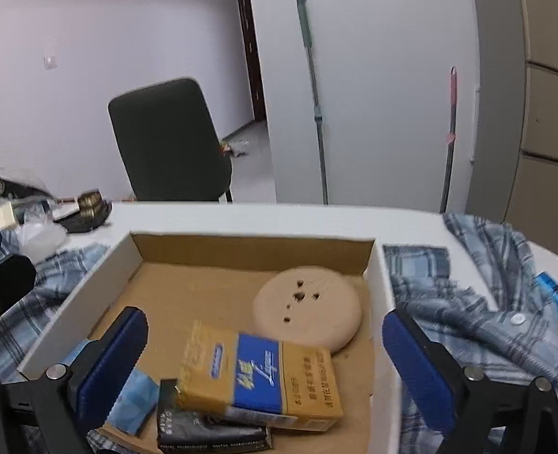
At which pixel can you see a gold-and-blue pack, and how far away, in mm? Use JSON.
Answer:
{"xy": [264, 376], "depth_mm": 139}

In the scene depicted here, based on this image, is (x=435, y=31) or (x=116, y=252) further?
(x=435, y=31)

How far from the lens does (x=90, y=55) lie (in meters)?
1.44

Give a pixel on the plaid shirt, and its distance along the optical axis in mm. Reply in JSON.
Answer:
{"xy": [478, 314], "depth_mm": 170}

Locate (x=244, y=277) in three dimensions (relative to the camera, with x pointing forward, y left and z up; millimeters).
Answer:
(260, 31, -45)

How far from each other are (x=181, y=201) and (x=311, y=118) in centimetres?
66.1

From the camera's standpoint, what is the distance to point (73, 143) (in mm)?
1494

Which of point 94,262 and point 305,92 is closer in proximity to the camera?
point 94,262

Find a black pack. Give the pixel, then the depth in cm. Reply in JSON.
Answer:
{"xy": [211, 433], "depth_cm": 12.6}

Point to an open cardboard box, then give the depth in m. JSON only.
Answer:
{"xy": [378, 271], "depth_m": 0.202}

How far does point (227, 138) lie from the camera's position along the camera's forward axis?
3.43m

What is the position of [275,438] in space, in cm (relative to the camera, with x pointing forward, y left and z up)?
(13.9, 0.0, -12.3)

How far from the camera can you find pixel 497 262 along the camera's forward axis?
0.753 feet

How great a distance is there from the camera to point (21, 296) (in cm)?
8.6

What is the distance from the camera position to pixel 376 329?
0.18 metres

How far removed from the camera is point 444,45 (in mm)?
856

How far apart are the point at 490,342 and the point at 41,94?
2.05 m

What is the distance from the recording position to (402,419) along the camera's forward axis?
0.445 ft

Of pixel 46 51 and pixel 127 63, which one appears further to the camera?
pixel 127 63

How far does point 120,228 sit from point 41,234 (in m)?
0.13

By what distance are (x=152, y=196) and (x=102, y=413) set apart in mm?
1115
